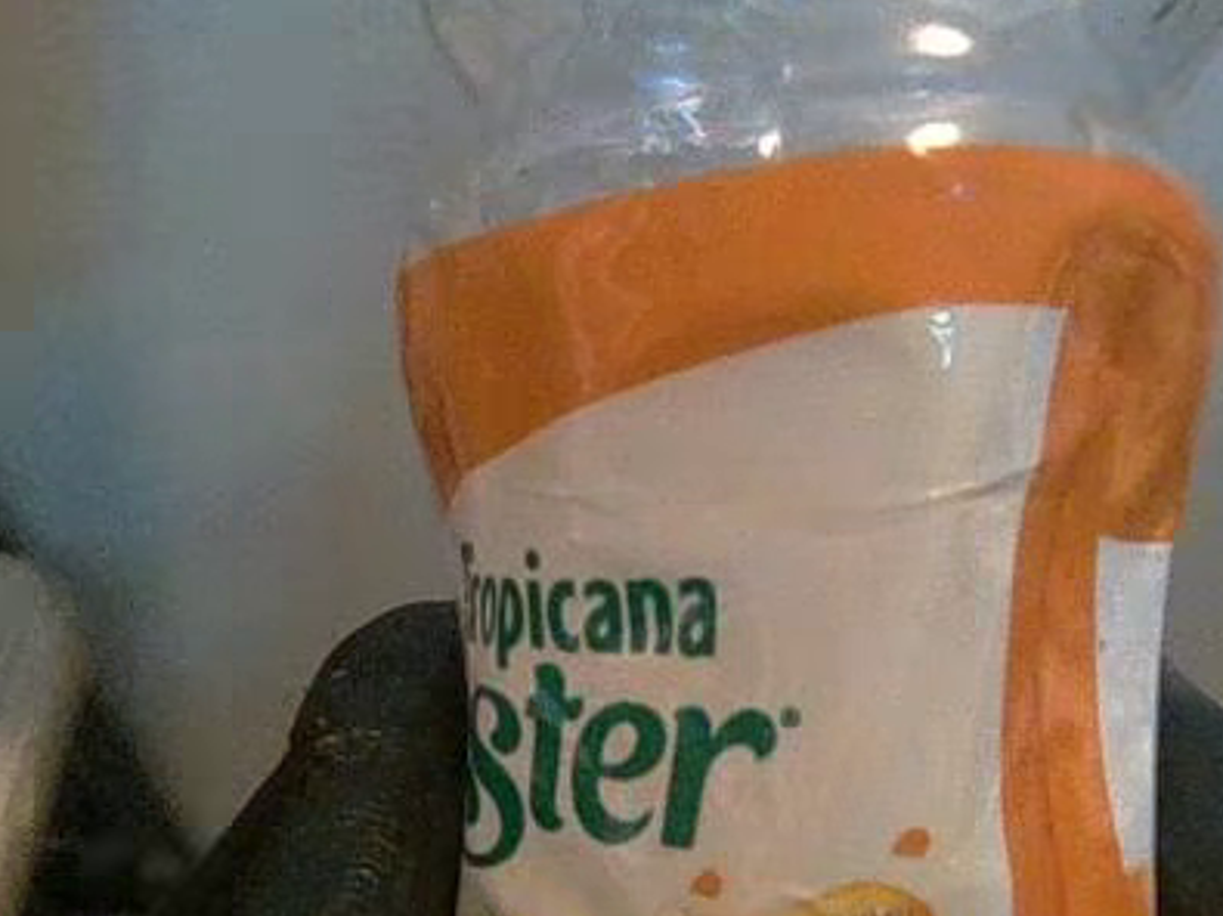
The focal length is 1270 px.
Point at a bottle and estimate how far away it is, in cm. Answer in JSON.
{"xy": [809, 301], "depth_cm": 6.2}
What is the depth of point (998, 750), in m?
0.063
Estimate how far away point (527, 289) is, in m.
0.068
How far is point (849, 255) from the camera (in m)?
0.062
